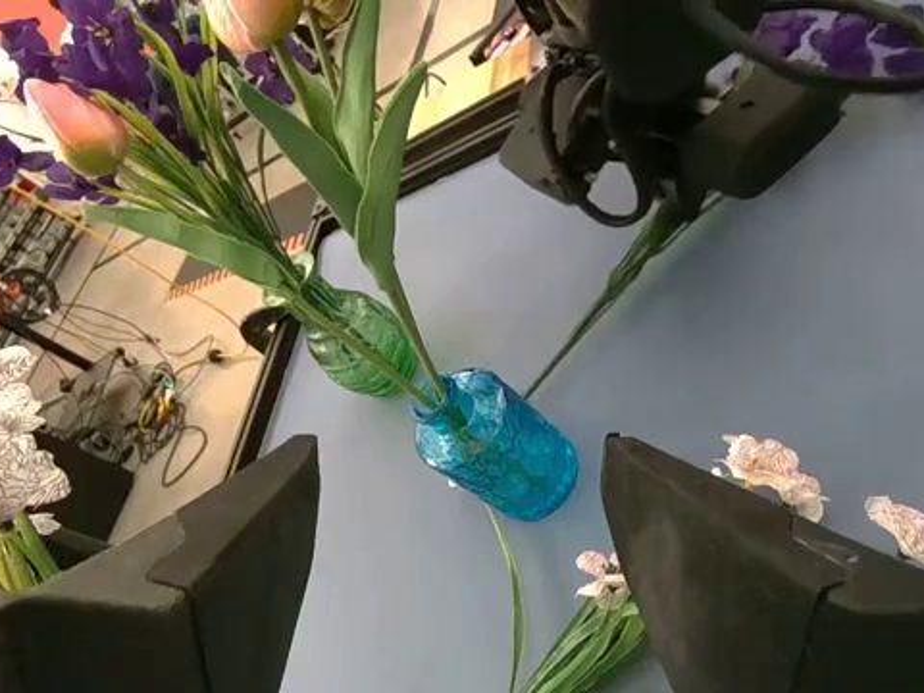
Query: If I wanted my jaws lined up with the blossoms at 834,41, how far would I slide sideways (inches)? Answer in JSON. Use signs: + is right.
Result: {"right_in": 9.1}
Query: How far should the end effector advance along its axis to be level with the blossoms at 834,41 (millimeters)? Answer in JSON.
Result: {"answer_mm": 291}
